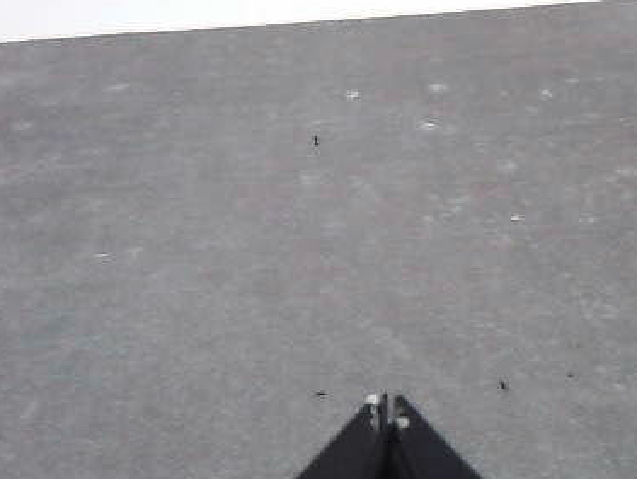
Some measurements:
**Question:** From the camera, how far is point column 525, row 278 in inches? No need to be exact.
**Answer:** 15 in

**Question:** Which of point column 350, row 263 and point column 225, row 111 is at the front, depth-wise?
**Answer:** Point column 350, row 263

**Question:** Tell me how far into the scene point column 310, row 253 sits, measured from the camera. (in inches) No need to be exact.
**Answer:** 16 in

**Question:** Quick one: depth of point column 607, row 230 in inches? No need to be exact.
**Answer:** 16 in

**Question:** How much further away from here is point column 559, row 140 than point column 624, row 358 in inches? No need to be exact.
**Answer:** 7 in

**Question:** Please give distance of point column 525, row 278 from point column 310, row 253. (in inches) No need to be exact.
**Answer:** 4 in

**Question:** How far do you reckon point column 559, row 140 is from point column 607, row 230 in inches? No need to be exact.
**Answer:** 5 in

